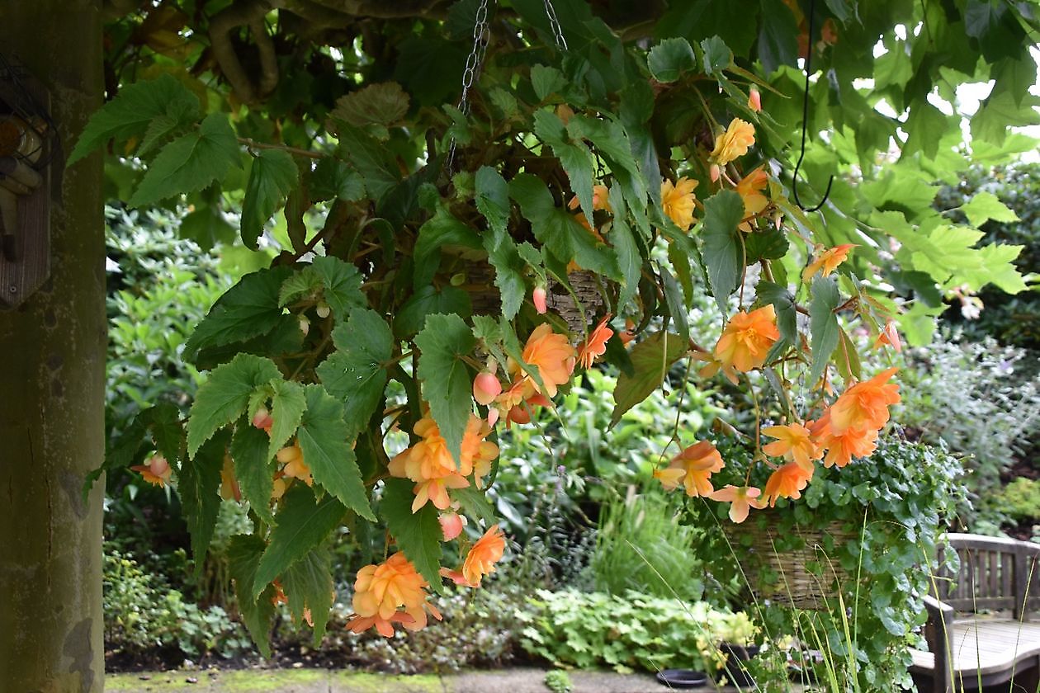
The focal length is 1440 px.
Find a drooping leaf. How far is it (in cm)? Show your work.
Location: (447, 375)
Edges: (441, 315), (456, 459)
Size in pixels = sqrt((456 - 441)**2 + (459 - 315)**2) = 145 px
True size ~ 13.8 cm
Distance = focal length * true size / size in pixels = 1440 * 13.8 / 145 = 137.0 cm
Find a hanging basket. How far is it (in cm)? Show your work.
Location: (791, 562)
Edges: (730, 540), (850, 577)
Size in pixels = sqrt((850 - 730)**2 + (577 - 540)**2) = 126 px
True size ~ 26.6 cm
Distance = focal length * true size / size in pixels = 1440 * 26.6 / 126 = 304.0 cm
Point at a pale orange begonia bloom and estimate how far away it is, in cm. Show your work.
Location: (390, 597)
Edges: (347, 624), (428, 583)
Size in pixels = sqrt((428 - 347)**2 + (624 - 583)**2) = 91 px
True size ~ 9.4 cm
Distance = focal length * true size / size in pixels = 1440 * 9.4 / 91 = 148.7 cm
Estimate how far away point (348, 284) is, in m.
1.456
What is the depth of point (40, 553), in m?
1.894
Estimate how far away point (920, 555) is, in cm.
315.4
